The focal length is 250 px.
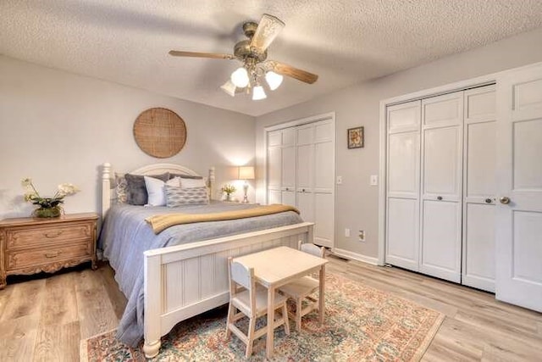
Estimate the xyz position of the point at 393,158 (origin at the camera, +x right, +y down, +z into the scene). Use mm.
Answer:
(1457, -262, 2943)

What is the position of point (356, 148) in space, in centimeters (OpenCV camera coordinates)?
(112, -42, 325)

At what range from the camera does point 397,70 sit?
111 inches

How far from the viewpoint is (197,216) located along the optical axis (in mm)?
1865

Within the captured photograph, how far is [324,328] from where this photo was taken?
1.77 m

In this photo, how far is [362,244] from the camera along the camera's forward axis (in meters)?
3.19

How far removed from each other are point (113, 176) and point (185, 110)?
1.42 metres

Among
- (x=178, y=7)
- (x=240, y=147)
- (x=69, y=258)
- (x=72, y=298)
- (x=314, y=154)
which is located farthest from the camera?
(x=240, y=147)

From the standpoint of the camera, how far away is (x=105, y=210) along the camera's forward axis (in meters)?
3.09

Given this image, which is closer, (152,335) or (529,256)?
(152,335)

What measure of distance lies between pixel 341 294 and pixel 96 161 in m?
3.26

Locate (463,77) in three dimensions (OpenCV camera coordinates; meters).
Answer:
(1.87, -1.00, 2.40)

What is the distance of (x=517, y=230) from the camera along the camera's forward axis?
2.09 metres

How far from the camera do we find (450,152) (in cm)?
251

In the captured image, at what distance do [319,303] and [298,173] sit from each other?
2.49m

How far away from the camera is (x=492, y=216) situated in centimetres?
230

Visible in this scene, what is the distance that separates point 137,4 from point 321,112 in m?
2.57

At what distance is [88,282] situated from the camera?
2514mm

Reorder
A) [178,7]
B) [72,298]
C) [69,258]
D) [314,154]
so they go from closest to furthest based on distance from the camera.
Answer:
[178,7]
[72,298]
[69,258]
[314,154]

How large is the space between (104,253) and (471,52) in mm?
4317

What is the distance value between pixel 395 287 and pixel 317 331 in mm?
1149

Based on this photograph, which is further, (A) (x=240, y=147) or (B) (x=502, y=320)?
(A) (x=240, y=147)

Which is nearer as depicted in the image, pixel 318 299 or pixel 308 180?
pixel 318 299
